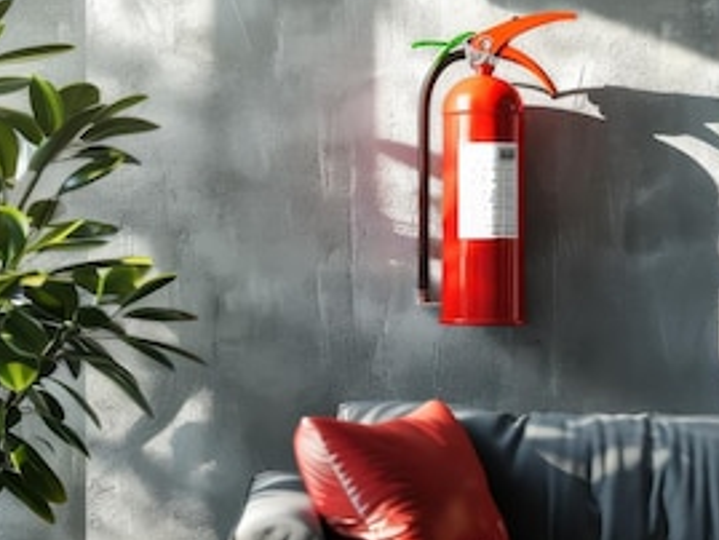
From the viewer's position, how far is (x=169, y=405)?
4153mm

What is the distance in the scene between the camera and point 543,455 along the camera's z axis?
3.79 metres

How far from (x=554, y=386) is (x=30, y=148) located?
1312 millimetres

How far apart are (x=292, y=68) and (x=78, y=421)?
939 millimetres

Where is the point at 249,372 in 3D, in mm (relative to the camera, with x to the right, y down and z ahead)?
(-248, 233, 4148)

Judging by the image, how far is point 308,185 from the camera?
4147mm

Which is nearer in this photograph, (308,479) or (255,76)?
(308,479)

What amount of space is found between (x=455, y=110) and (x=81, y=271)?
931 mm

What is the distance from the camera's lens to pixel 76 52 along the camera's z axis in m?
4.13

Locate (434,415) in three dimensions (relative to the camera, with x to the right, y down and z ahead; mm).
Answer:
(151, 295, 3726)

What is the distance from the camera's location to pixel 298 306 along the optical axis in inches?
163

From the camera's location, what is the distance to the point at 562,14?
402cm

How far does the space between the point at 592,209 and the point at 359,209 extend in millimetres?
526

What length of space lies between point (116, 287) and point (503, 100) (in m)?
0.97

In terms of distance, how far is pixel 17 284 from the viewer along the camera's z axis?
3.43 m

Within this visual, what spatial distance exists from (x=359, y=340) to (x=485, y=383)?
0.30 meters

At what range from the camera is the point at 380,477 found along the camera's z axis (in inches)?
135

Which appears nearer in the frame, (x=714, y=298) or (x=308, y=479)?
(x=308, y=479)

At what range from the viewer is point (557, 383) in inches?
164

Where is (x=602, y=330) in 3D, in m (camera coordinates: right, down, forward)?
(0.55, 0.14, 4.16)

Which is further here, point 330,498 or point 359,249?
point 359,249
